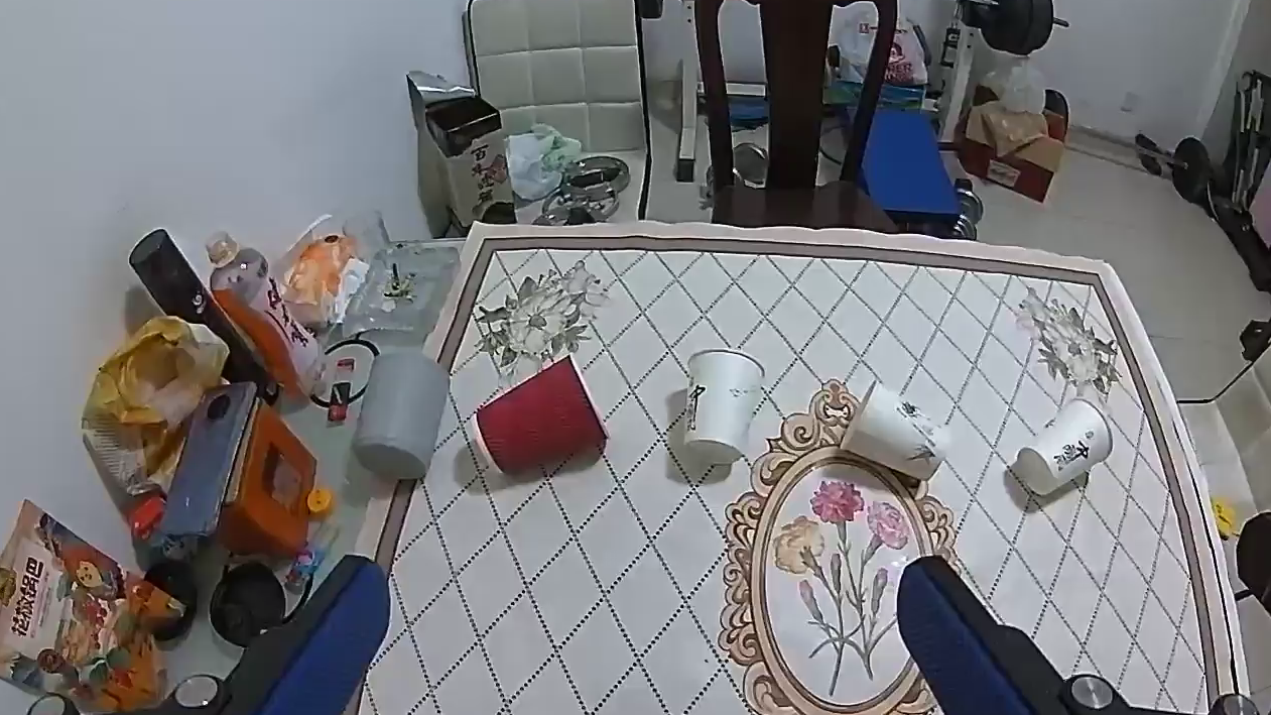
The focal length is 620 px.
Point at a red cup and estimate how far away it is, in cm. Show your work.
Location: (542, 420)
Edges: (517, 385), (550, 464)
Size in pixels = sqrt((550 - 517)^2 + (464 - 385)^2) = 86 px
Physical size: about 7.8 cm
Distance = focal length * physical size / size in pixels = 620 * 7.8 / 86 = 56.2 cm
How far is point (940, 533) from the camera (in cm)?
51.3
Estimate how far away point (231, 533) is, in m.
0.487
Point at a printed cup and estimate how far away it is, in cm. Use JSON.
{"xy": [1074, 443], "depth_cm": 48.8}
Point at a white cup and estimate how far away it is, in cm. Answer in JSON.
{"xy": [889, 429], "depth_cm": 51.0}
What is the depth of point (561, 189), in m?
1.343
